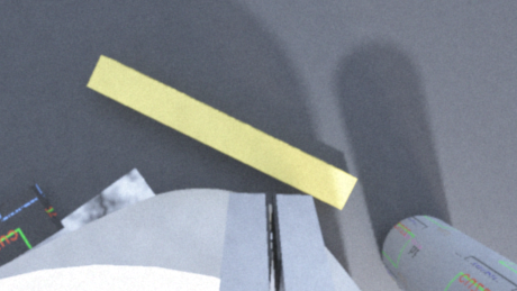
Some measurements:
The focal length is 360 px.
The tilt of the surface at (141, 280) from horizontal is 0 deg.
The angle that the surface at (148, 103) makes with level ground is 0 deg.
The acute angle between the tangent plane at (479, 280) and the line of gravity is 0 deg.
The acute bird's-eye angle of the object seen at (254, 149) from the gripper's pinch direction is 24 deg.
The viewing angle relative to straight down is 5 deg.
